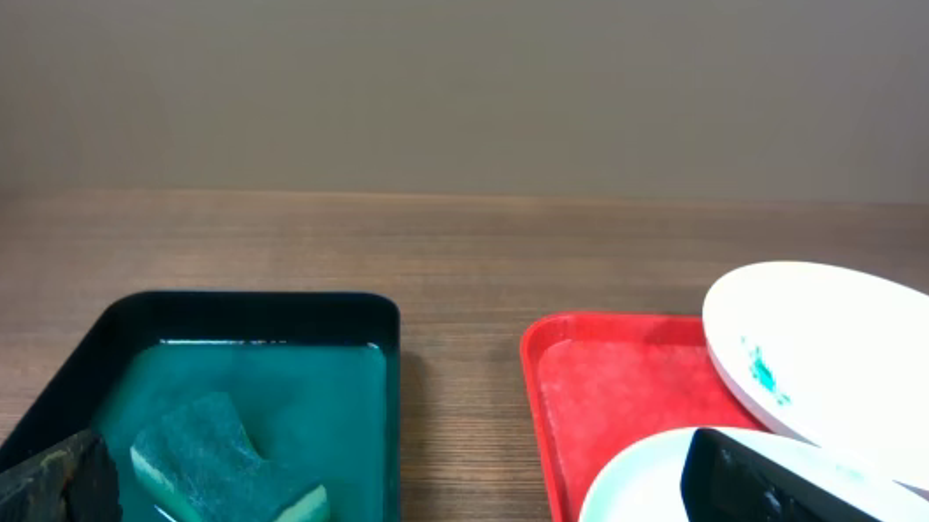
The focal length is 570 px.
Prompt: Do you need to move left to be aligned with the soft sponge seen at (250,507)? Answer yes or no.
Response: yes

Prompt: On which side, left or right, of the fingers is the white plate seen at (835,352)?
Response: right

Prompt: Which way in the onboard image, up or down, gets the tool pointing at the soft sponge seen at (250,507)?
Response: down

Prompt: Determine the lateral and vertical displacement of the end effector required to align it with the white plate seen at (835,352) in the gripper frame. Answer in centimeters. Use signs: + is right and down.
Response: (28.8, 14.9)

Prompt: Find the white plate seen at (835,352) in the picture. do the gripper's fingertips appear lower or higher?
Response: lower

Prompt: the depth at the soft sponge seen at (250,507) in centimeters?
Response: 24.0

